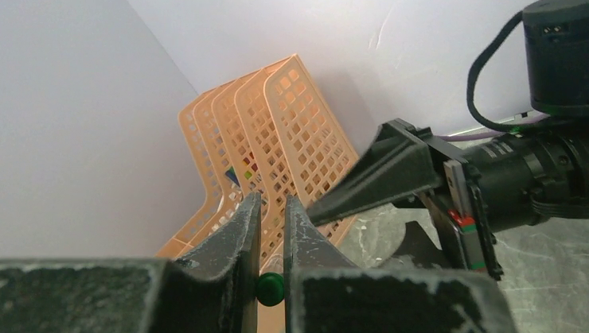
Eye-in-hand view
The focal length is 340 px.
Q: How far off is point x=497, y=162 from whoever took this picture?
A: 201 millimetres
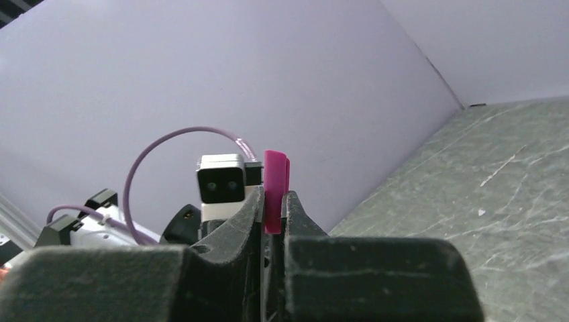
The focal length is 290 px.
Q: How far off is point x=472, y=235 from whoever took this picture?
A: 426 millimetres
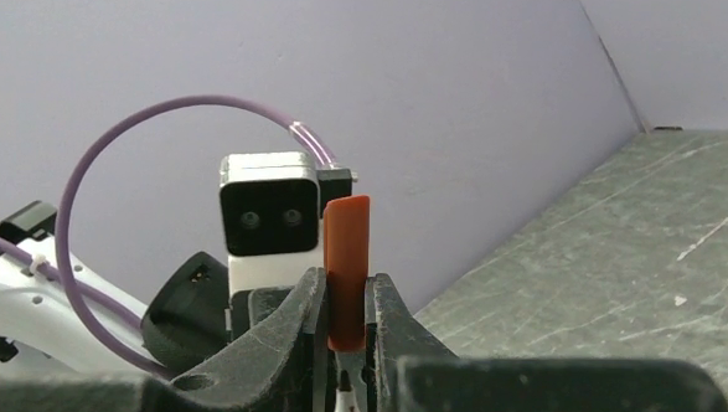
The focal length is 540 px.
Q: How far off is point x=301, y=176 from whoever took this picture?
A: 229 millimetres
